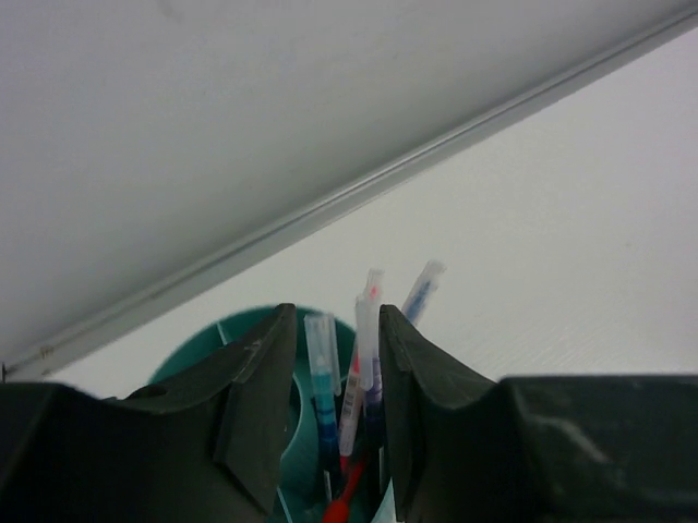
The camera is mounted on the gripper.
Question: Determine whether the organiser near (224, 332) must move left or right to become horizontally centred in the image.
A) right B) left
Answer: A)

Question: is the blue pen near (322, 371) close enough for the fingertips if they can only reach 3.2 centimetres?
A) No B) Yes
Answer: A)

